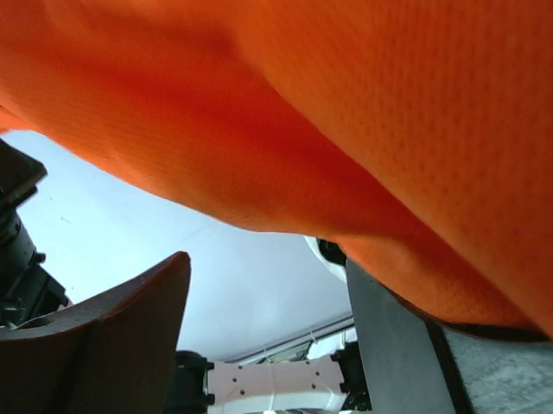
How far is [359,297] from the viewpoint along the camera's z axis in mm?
123

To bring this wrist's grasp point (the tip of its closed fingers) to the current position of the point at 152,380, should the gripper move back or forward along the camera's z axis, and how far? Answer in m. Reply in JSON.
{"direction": "back", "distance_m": 0.052}

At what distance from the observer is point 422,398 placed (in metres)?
0.073

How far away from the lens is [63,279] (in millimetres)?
722

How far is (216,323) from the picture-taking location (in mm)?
857

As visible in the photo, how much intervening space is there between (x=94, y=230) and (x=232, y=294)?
13.31 inches

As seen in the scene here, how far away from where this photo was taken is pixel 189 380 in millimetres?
447

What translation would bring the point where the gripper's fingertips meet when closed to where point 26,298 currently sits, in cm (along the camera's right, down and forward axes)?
(-22.2, 6.0, 15.3)

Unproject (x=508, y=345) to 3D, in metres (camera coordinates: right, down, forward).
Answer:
(0.032, 0.019, 0.047)

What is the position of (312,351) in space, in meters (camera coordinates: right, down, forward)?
(0.092, 0.362, 0.860)

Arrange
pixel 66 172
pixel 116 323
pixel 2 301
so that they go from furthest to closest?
pixel 66 172 → pixel 2 301 → pixel 116 323

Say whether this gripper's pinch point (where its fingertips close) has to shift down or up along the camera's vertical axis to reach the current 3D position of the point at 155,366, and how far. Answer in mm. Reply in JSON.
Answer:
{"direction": "down", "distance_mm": 27}

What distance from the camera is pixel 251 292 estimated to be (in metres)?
0.825

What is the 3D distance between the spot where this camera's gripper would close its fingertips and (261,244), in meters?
0.609

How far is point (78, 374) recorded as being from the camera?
60 mm

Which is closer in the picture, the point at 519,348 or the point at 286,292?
the point at 519,348

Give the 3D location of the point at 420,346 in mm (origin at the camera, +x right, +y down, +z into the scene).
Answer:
(31, 30, 73)

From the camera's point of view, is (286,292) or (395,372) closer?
(395,372)

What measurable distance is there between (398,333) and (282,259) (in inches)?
27.78

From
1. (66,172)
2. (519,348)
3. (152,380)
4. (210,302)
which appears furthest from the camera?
(210,302)

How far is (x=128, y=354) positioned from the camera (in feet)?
0.267

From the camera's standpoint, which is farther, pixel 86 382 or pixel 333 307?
pixel 333 307

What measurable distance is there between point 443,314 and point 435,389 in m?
0.017

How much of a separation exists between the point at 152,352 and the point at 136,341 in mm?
13

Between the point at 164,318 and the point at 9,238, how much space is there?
0.725 ft

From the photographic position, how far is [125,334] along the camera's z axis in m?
0.079

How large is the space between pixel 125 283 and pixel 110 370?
3.1 centimetres
